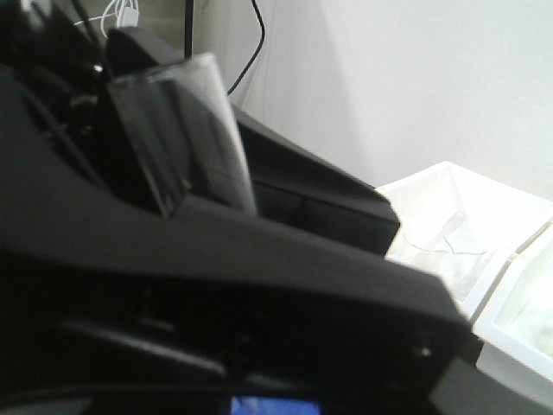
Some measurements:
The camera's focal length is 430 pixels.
Estimate the real-world distance between pixel x=431, y=76 and pixel x=221, y=149. [centimeters] Round it.
66
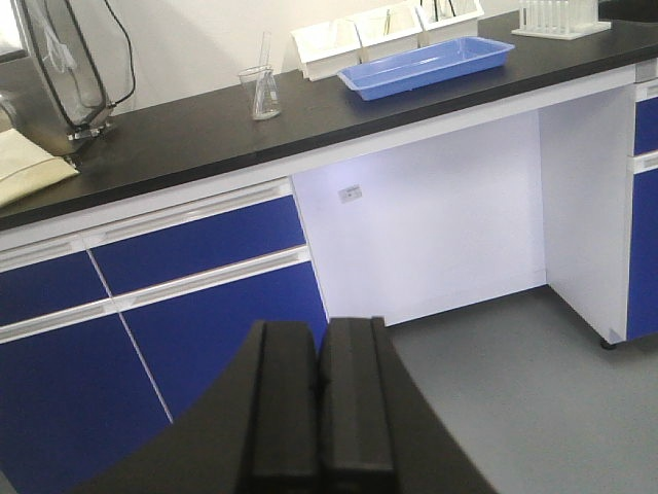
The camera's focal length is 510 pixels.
Estimate the real-world distance between pixel x=251, y=407 and pixel x=81, y=39. [centimeters] Round it.
148
